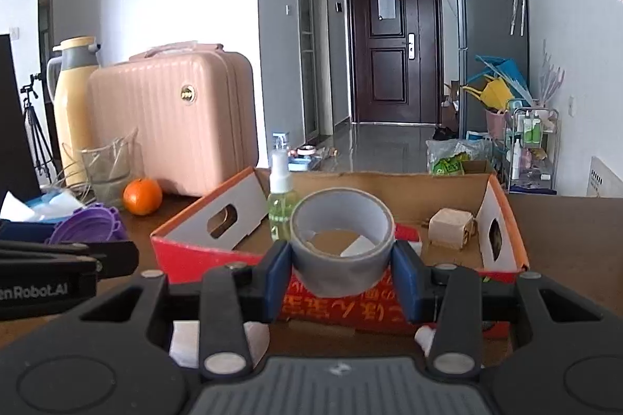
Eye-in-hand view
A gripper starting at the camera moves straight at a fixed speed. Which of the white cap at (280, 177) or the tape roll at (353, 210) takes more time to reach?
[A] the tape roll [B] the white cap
B
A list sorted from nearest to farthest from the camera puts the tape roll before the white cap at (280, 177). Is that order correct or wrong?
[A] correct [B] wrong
A
